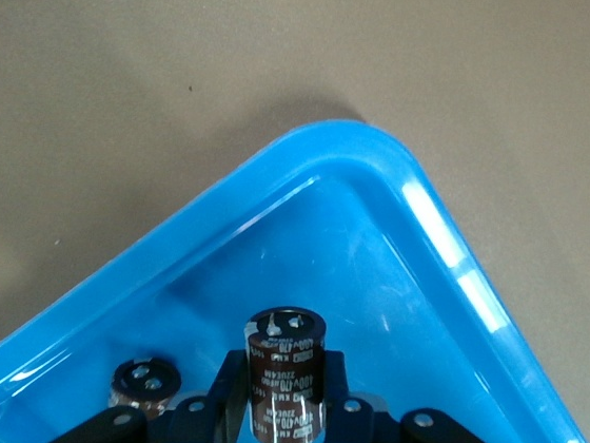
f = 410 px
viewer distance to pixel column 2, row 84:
16 cm
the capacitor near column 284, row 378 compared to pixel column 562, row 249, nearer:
the capacitor near column 284, row 378
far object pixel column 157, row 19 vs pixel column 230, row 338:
pixel column 230, row 338
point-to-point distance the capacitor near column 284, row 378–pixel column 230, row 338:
6 cm
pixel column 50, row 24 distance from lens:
16 cm
